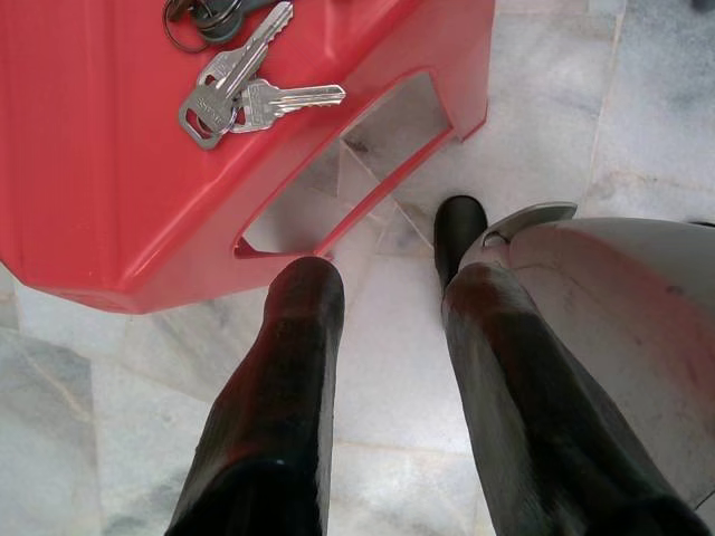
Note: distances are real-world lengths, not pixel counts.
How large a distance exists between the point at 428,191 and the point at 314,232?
0.556 ft

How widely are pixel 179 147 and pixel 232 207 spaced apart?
3.7cm

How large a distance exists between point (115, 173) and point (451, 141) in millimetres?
479

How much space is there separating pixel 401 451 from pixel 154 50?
634mm

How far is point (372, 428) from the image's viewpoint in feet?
2.238

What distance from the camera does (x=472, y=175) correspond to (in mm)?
602

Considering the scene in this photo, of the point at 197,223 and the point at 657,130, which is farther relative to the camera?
the point at 657,130

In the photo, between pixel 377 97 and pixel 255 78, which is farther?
pixel 377 97

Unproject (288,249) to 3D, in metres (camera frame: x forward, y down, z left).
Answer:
(0.657, -0.031, 0.108)

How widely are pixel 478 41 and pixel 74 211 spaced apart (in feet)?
0.790

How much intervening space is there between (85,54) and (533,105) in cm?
52.9

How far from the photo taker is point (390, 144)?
60.9cm

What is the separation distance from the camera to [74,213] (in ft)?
0.653

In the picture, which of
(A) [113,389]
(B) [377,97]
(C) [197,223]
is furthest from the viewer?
(A) [113,389]

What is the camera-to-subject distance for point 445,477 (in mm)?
680

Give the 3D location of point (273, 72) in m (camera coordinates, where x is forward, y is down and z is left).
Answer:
(0.174, -0.077, 0.035)

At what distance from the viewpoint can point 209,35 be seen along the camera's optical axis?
0.548ft

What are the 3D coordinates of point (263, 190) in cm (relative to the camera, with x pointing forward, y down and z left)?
(22.2, -4.0, 4.9)

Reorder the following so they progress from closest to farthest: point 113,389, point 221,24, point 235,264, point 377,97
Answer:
point 221,24, point 377,97, point 235,264, point 113,389

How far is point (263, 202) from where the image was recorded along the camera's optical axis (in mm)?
237

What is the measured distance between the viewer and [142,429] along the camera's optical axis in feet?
2.469

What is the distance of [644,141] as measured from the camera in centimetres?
56.9

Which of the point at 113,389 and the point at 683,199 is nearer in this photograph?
the point at 683,199
